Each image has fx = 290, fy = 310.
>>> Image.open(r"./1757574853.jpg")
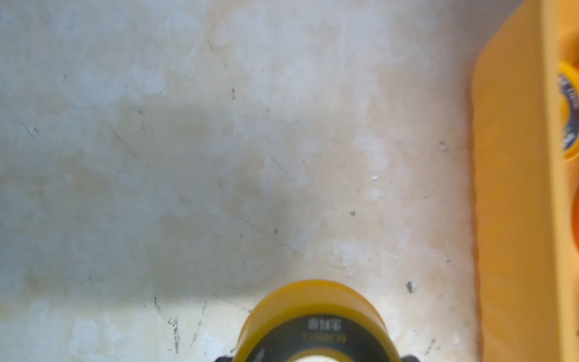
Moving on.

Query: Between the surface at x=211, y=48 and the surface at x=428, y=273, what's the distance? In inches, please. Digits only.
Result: 6.8
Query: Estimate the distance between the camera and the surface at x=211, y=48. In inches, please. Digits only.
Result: 6.9
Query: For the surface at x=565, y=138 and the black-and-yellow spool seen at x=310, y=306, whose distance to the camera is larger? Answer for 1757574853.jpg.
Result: surface at x=565, y=138
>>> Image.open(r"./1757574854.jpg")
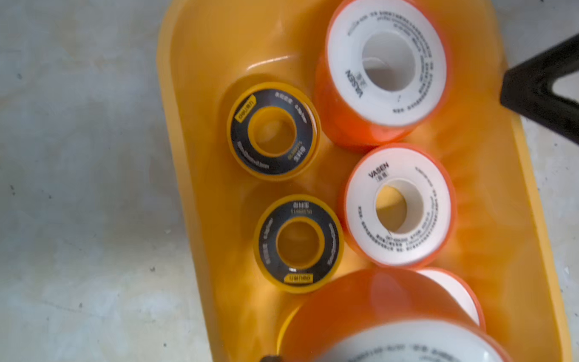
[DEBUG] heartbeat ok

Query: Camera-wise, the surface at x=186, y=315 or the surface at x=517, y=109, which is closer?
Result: surface at x=517, y=109
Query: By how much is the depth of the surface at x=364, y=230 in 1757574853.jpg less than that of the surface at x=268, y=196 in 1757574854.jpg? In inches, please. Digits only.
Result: 1.2
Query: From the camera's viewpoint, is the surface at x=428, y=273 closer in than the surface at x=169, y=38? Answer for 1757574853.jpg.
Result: Yes
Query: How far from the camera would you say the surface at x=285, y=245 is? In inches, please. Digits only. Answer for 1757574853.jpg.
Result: 6.2
